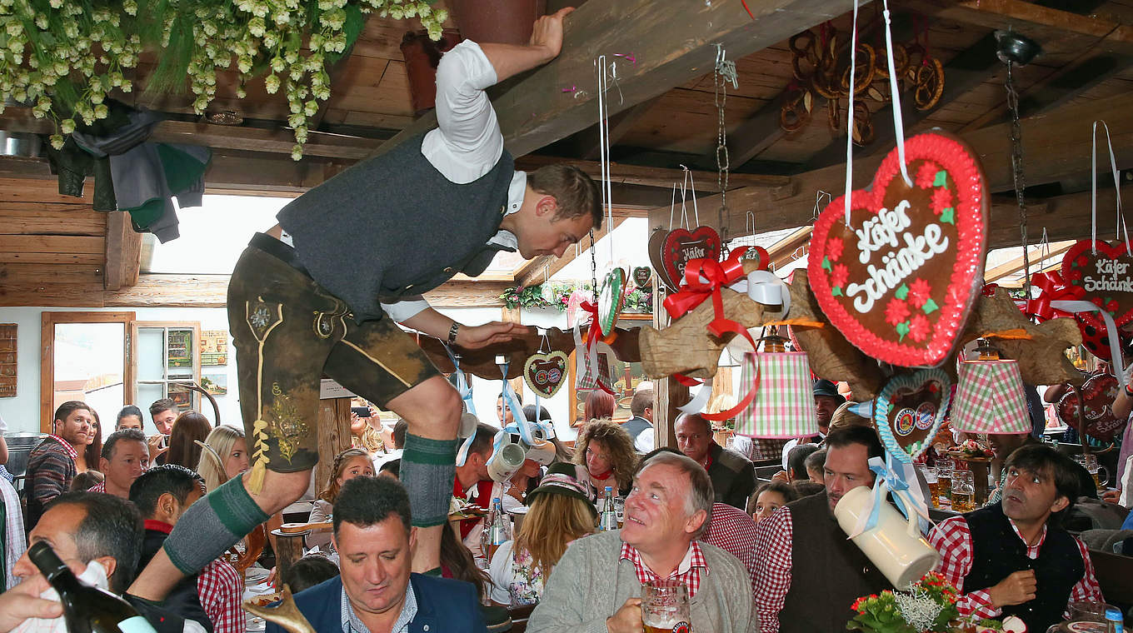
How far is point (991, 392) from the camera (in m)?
2.348
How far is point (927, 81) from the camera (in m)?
3.600
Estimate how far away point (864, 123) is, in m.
3.971
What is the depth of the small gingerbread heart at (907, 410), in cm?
197.8
